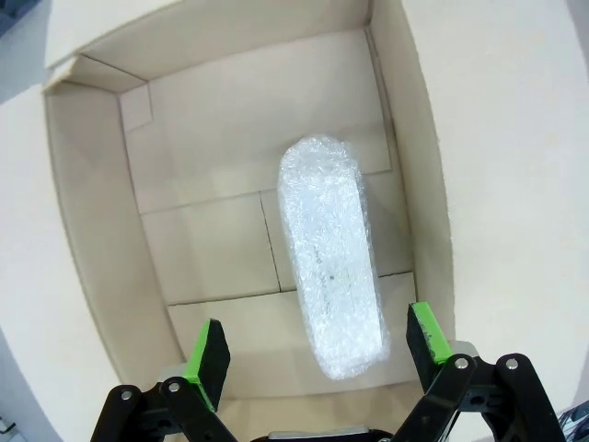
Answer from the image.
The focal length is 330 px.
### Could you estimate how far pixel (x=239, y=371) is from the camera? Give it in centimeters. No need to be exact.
32

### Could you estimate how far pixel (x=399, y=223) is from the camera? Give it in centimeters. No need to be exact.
27

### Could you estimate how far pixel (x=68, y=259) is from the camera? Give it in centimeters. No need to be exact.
21

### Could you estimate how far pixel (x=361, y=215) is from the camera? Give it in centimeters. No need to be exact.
20

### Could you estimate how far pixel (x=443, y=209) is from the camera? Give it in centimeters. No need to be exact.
18

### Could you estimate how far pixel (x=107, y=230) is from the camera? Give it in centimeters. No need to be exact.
25

